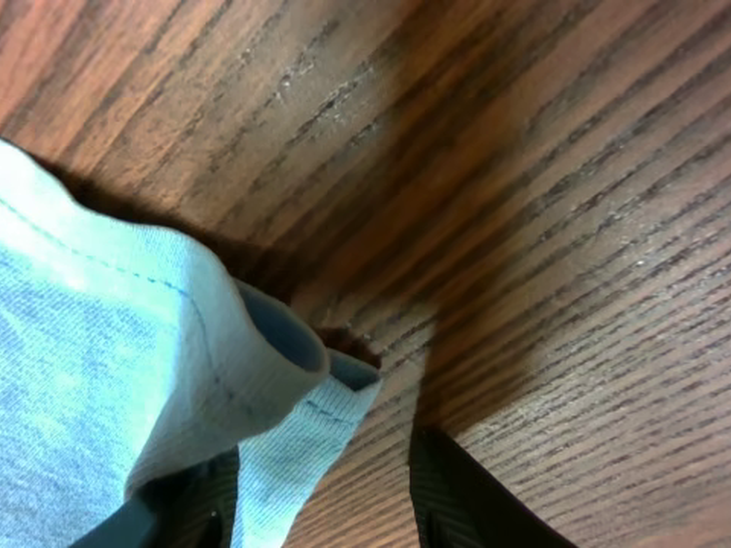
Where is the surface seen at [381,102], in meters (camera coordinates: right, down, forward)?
(0.002, -0.023, 0.067)

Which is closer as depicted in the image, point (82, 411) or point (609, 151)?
point (609, 151)

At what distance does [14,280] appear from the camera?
0.082 m

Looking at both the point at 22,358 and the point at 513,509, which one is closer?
the point at 513,509

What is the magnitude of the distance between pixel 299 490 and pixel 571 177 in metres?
0.080

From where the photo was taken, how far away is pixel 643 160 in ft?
0.222

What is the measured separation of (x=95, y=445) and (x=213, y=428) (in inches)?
1.81

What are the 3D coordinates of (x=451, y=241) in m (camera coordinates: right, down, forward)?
(0.013, -0.005, 0.076)

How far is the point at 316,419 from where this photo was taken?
9.3 centimetres

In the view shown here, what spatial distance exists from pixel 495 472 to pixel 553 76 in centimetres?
7.2

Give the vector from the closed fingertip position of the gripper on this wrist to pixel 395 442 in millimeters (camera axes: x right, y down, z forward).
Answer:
(14, -2, 3)

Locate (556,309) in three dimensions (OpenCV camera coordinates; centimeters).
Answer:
(3.0, 0.6, 8.0)

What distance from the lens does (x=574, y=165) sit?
0.225 feet

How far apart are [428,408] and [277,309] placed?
34 millimetres

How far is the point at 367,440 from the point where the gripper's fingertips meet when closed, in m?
0.010

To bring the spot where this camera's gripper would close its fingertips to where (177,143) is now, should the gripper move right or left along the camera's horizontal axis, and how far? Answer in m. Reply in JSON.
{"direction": "left", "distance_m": 0.020}

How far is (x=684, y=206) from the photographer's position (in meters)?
0.070

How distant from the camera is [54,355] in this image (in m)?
0.088

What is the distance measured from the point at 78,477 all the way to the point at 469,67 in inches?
4.39

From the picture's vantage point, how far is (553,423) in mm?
91

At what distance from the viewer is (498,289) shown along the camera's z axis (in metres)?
0.079

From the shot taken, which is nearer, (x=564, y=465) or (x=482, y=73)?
(x=482, y=73)

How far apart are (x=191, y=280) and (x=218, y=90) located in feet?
0.100

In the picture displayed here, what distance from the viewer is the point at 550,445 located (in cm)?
9.3

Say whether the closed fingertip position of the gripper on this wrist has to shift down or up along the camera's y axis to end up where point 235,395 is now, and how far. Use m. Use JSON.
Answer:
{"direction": "up", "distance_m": 0.017}
